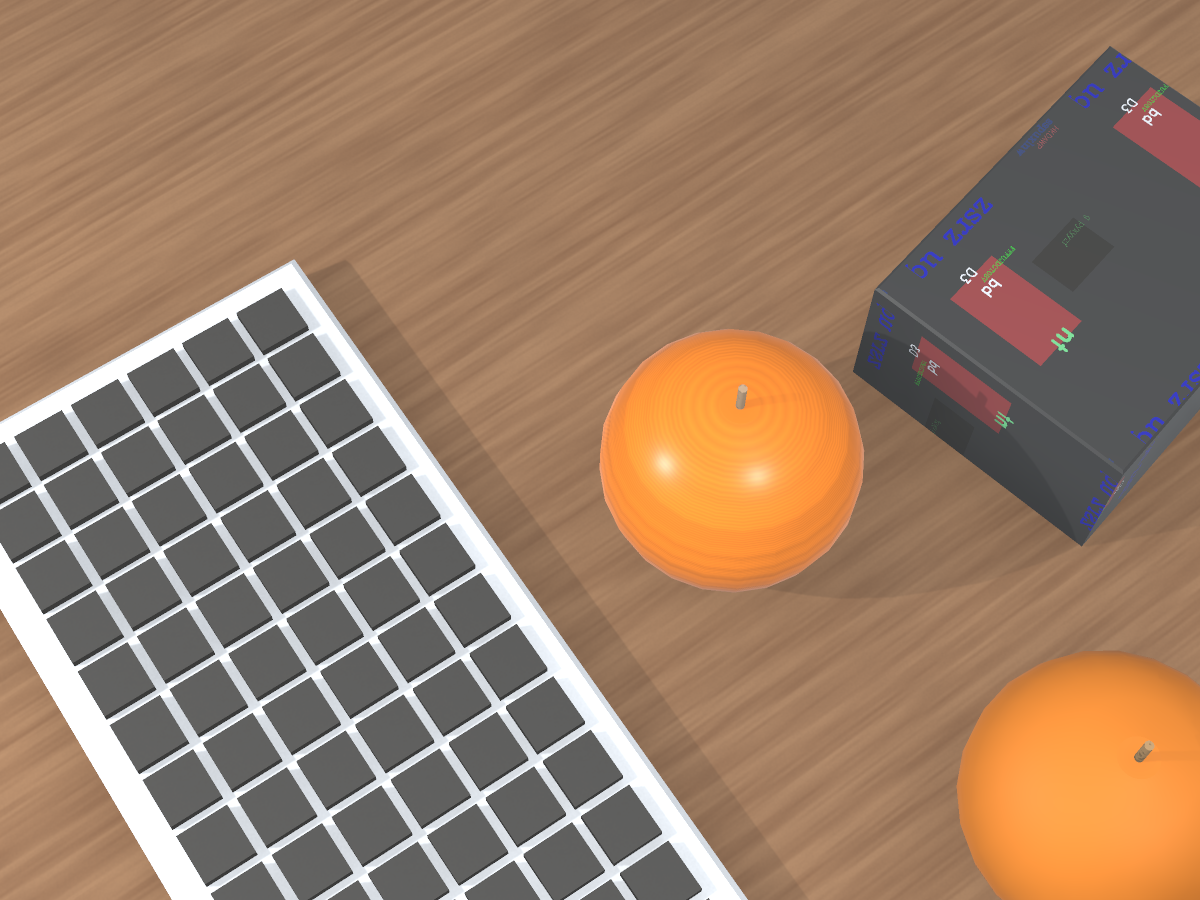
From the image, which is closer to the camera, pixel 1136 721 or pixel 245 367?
pixel 1136 721

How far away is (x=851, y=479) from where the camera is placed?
1.889 feet

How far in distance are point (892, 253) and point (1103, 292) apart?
8.6 centimetres

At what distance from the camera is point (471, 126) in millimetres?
684

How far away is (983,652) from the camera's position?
60.7 cm

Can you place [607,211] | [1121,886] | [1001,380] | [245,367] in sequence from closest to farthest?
[1121,886], [1001,380], [245,367], [607,211]

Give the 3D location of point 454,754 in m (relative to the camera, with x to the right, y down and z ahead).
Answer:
(-0.041, 0.085, 0.577)

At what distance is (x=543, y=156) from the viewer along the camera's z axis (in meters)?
0.679

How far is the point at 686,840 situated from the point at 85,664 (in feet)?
0.582

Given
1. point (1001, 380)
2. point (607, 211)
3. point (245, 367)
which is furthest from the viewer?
point (607, 211)

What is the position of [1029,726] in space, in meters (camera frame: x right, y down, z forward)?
(0.111, 0.071, 0.531)

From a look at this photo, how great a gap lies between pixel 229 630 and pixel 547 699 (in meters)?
0.093

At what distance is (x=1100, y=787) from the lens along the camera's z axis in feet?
1.696

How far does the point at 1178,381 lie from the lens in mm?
586

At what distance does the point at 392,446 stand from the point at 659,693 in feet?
0.354

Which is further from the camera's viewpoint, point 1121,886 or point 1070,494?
point 1070,494

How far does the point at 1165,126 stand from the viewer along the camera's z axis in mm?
624

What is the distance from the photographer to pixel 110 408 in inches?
24.36

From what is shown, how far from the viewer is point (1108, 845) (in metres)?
0.515

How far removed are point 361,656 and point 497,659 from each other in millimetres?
39

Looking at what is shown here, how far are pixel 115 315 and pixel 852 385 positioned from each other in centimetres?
23.3

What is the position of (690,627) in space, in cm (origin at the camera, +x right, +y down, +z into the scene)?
(2.7, 5.2, 60.9)
